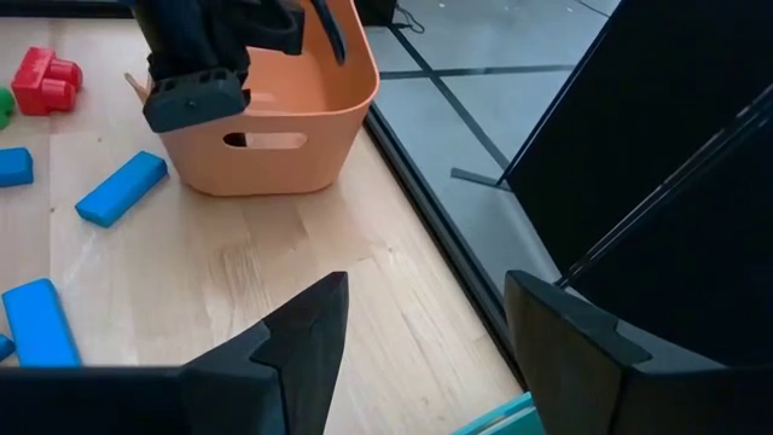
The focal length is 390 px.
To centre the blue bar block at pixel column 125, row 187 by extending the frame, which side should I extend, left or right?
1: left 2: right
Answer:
1
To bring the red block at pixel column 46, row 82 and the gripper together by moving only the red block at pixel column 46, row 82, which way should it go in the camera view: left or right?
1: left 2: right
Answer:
2
